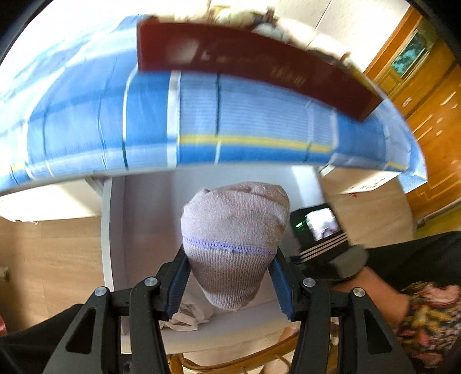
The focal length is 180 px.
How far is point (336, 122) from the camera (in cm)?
17.5
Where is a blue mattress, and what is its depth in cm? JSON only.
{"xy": [87, 121], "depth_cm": 11.1}
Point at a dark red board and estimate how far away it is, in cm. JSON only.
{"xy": [189, 47], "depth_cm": 10.1}
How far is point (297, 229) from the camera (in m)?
0.19
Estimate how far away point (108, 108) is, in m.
0.11
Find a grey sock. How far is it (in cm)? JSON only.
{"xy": [232, 227], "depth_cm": 9.0}
